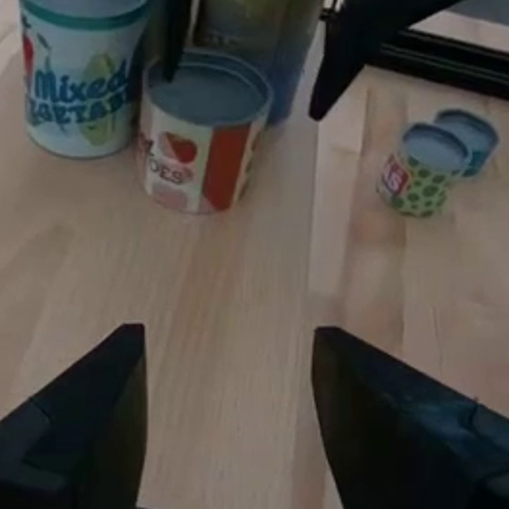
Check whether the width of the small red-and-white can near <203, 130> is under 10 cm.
yes
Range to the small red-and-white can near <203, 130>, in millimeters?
291 mm
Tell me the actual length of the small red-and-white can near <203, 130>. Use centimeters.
8.3 cm
